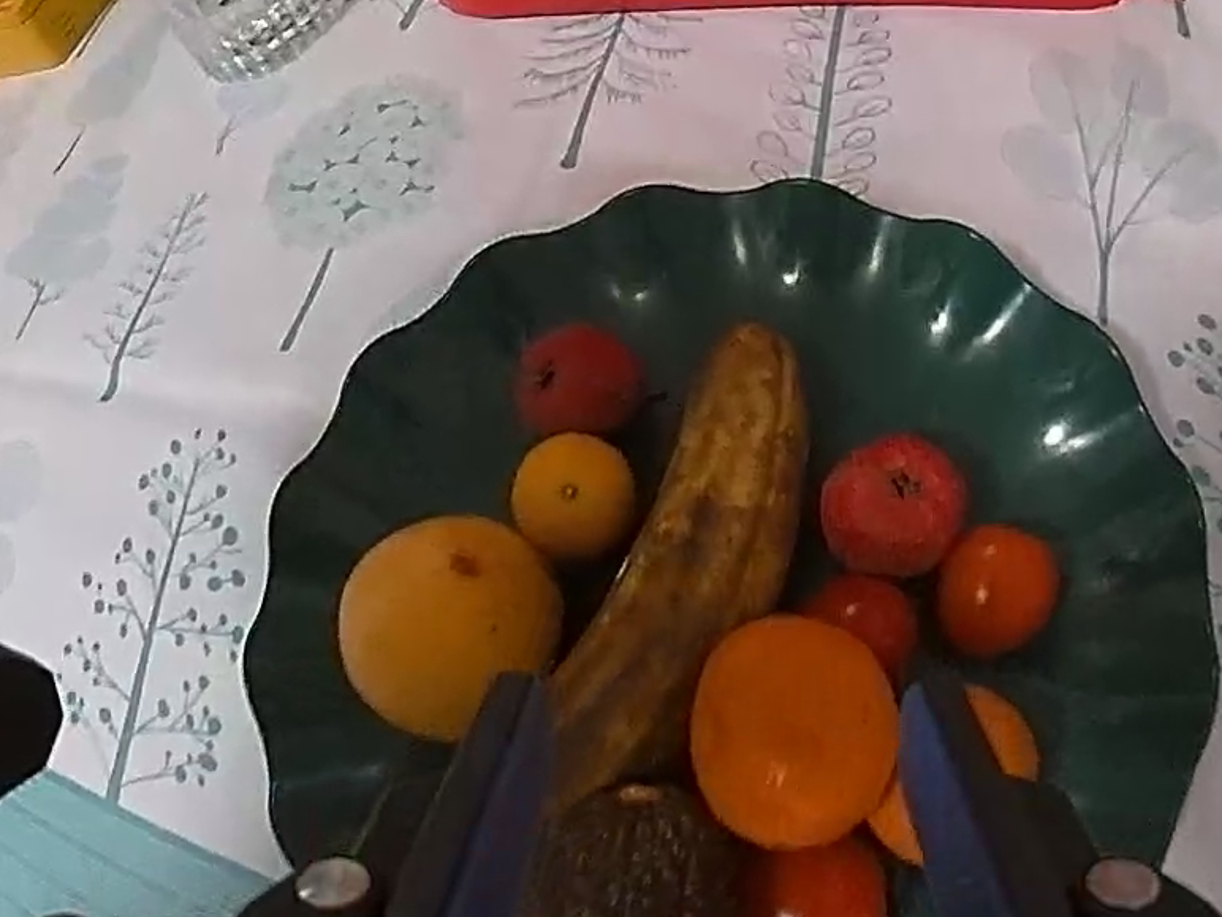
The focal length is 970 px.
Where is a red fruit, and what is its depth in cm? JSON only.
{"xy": [891, 509], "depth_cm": 21.8}
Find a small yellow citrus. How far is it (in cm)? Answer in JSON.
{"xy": [575, 480], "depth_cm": 22.6}
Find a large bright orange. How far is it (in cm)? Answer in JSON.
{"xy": [795, 710], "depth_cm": 18.0}
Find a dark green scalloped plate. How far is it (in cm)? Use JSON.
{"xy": [909, 323], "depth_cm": 25.6}
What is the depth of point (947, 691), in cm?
11.3
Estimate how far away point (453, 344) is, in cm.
27.0
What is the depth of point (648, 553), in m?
0.215
